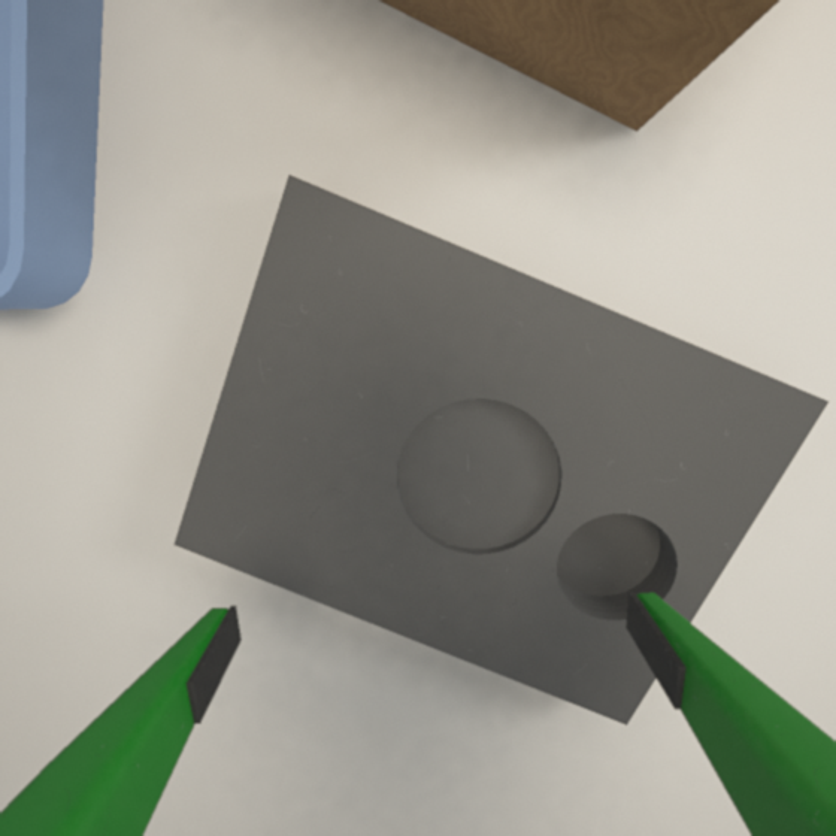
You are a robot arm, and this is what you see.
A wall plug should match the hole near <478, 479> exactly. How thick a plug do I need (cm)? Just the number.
5
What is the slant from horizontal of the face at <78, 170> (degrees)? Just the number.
90
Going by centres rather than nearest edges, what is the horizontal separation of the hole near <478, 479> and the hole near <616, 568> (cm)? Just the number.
6
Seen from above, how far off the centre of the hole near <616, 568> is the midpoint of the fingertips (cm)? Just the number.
6
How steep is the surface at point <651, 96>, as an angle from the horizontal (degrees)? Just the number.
90
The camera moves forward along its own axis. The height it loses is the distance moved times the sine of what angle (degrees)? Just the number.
76
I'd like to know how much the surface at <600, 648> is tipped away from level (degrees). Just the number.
0
